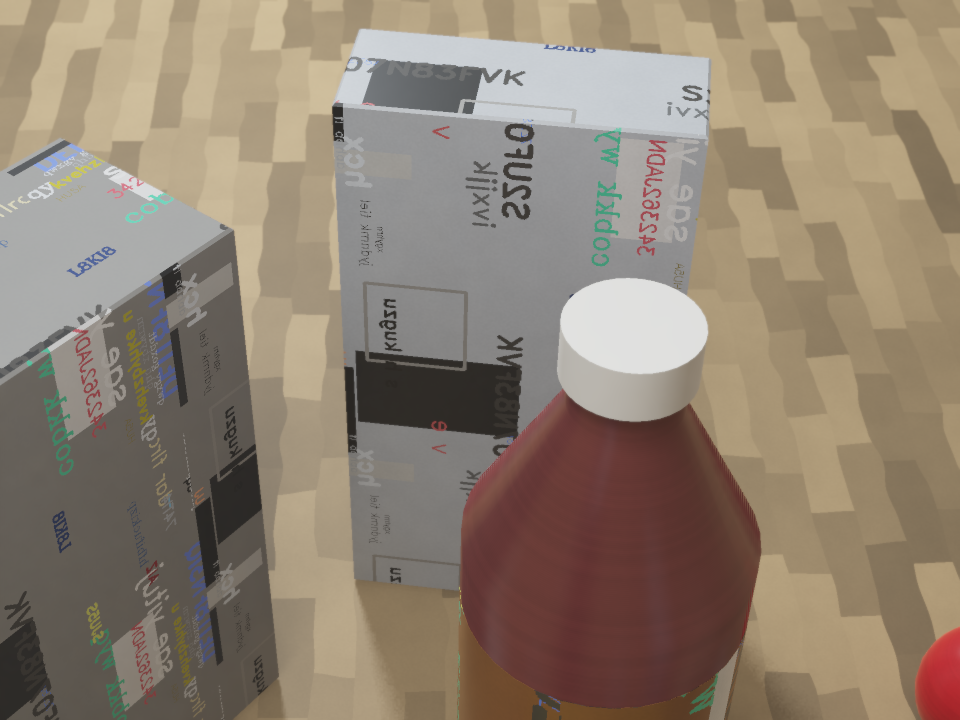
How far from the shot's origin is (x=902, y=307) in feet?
2.149

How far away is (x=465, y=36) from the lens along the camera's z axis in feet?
2.652

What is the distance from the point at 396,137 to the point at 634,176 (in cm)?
6.3

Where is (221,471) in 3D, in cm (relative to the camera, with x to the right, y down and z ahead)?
(-7.0, 3.0, 43.2)

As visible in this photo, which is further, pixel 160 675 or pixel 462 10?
pixel 462 10

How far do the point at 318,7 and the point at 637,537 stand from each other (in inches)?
21.65

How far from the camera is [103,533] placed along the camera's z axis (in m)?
0.401

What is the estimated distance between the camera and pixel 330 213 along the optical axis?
2.279 ft

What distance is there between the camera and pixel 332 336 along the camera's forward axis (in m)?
0.634

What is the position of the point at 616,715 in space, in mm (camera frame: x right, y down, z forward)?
(30, 79, 357)

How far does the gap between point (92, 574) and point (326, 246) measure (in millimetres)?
293

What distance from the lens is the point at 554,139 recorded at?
41.4cm

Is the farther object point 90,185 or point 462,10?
point 462,10

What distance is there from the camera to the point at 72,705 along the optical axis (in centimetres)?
42.3

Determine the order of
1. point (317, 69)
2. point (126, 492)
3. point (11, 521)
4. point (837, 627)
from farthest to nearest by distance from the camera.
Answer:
point (317, 69) > point (837, 627) > point (126, 492) > point (11, 521)

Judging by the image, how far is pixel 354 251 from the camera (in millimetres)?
447

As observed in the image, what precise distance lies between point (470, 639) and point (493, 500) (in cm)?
3.8
